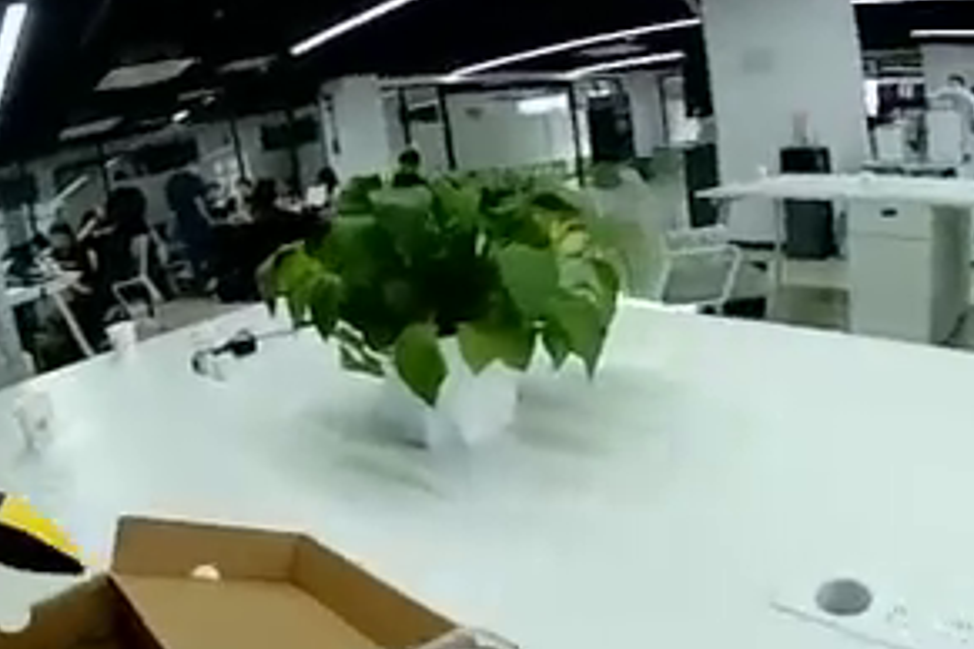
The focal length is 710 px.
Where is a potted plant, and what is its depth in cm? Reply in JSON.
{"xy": [440, 279], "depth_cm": 64.9}
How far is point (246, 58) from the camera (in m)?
5.52
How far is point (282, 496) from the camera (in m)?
0.70
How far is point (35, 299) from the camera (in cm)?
489.8
